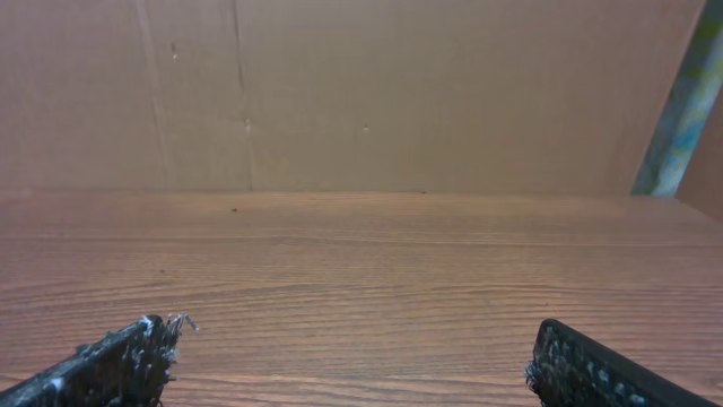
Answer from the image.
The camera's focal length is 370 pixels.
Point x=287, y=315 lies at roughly 36.1cm from the camera.
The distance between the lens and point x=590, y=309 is 37.2cm.
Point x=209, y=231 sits 51.1cm from the camera.
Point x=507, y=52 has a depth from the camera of 54.5cm.
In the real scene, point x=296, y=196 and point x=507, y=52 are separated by 39.8cm, point to point.
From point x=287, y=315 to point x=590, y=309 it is 30.8cm.
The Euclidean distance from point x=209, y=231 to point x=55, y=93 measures 35.3cm.
